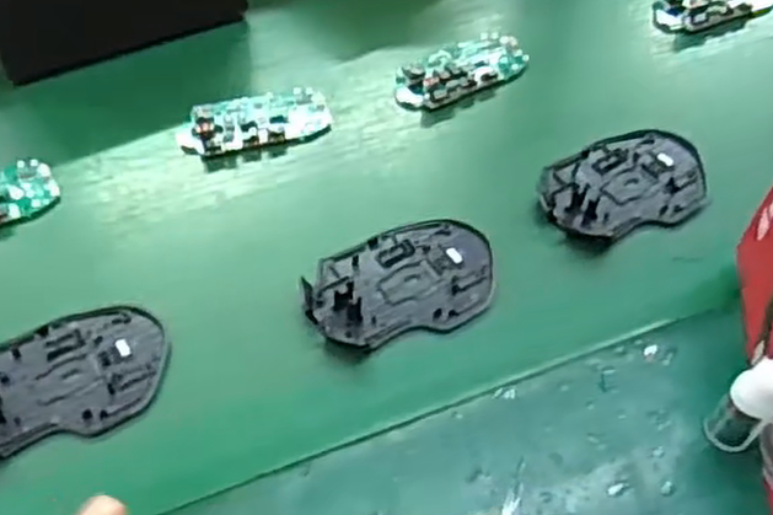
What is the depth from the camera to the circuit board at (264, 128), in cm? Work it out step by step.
Edges: (176, 137), (330, 111)
Actual size parallel to the image plane ≈ 10.4 cm
Size in pixels = √((330 − 176)² + (137 − 111)²) = 156 px
Focal length ≈ 890 px
Distance from the camera = focal length × actual size / size in pixels = 890 × 10.4 / 156 = 59.3 cm
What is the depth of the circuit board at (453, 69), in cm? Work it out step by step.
Edges: (394, 98), (521, 47)
Actual size parallel to the image plane ≈ 9.5 cm
Size in pixels = √((521 − 394)² + (98 − 47)²) = 137 px
Distance from the camera = focal length × actual size / size in pixels = 890 × 9.5 / 137 = 61.7 cm
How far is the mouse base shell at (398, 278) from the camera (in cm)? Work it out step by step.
Edges: (303, 310), (494, 261)
Actual size parallel to the image plane ≈ 11.2 cm
Size in pixels = √((494 − 303)² + (310 − 261)²) = 197 px
Distance from the camera = focal length × actual size / size in pixels = 890 × 11.2 / 197 = 50.6 cm
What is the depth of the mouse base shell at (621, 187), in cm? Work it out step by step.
Edges: (538, 208), (702, 163)
Actual size parallel to the image plane ≈ 10.6 cm
Size in pixels = √((702 − 538)² + (208 − 163)²) = 170 px
Distance from the camera = focal length × actual size / size in pixels = 890 × 10.6 / 170 = 55.5 cm
